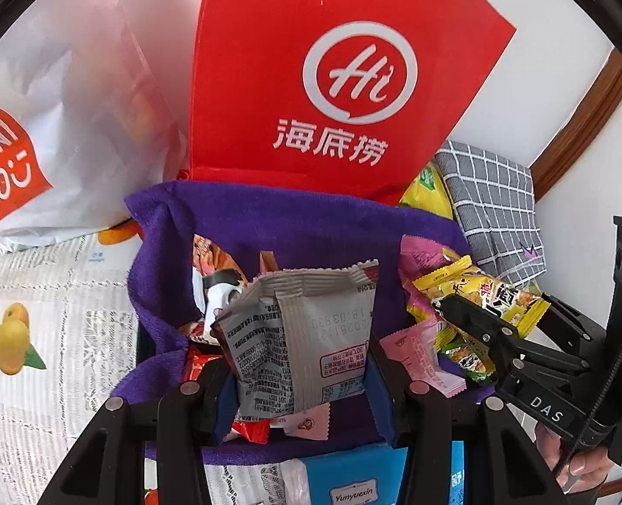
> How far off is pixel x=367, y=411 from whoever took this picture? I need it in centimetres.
17.2 centimetres
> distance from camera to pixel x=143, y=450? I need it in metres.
0.055 metres
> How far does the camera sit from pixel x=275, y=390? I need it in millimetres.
88 millimetres
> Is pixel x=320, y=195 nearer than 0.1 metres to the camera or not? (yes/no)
No
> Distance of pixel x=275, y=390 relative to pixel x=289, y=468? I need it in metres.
0.081 metres
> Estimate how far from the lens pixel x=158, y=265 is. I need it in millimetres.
159 millimetres
